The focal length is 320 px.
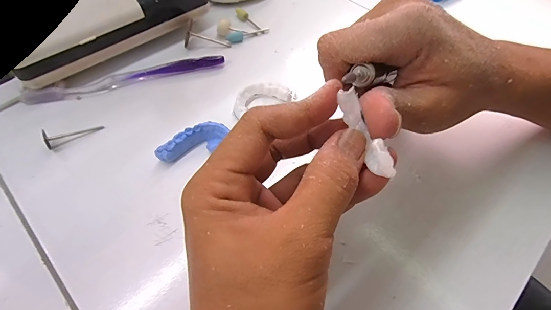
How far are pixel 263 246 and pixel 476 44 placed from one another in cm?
17.1

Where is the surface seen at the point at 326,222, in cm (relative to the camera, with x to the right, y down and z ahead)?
(2.2, 2.8, 13.4)

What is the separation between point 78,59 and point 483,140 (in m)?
0.37

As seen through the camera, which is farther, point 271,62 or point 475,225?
point 271,62

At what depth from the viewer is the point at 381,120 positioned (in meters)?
0.15

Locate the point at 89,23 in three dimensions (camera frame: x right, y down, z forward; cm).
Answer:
(-16.5, -11.7, 28.5)

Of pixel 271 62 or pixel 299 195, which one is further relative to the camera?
pixel 271 62

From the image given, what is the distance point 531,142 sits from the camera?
274 mm

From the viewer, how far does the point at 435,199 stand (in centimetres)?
24.7

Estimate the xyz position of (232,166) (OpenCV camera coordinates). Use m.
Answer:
(-0.020, 0.005, 0.152)

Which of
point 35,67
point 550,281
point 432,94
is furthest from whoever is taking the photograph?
point 550,281

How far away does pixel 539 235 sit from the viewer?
0.23m

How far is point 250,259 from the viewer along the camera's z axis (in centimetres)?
12.9

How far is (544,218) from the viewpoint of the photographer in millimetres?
241

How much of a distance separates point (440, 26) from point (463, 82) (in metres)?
0.03

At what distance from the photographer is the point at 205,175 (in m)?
0.15

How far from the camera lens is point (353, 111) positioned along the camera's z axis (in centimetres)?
16.4

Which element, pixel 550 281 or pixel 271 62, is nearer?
pixel 271 62

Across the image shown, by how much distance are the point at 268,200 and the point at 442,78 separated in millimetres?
120

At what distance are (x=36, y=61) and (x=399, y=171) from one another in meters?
0.32

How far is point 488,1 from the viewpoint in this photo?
1.606 feet

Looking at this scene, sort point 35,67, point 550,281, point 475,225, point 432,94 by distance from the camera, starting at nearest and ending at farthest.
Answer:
1. point 432,94
2. point 475,225
3. point 35,67
4. point 550,281

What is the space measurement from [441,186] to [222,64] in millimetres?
231
